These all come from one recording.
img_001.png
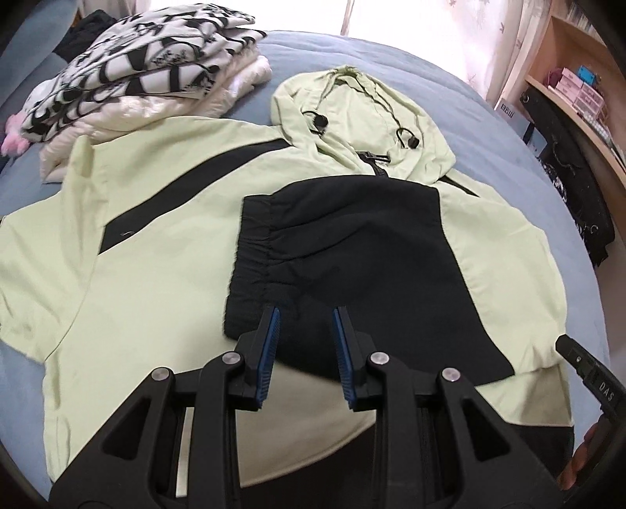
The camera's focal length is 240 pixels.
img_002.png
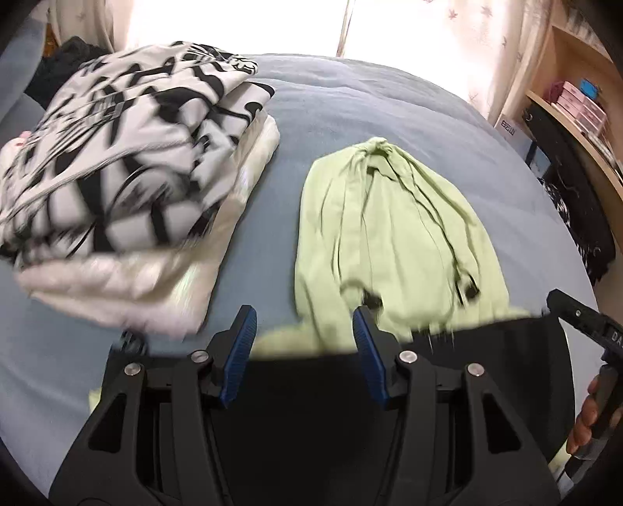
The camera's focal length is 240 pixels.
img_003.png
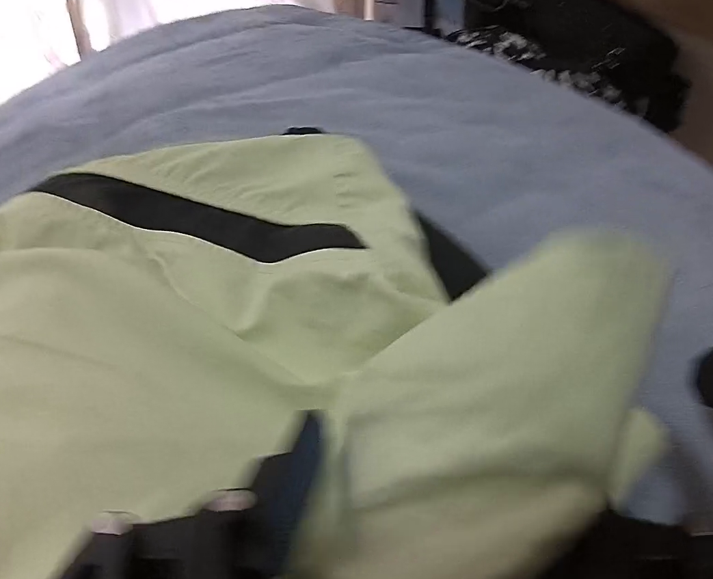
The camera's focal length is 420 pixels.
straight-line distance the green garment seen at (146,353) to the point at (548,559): 177 mm
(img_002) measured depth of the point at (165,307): 161 mm
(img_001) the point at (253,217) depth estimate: 191 mm
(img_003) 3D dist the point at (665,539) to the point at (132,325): 215 mm
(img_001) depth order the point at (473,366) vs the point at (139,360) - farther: The point at (473,366)
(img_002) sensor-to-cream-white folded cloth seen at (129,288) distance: 133 mm
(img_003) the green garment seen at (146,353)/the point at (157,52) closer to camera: The green garment seen at (146,353)
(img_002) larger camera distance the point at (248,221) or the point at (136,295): The point at (248,221)
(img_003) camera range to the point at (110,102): 468 mm
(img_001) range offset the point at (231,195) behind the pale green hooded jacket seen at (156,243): 33 mm
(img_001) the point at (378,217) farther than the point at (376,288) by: 30 mm
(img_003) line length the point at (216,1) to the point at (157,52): 680 mm
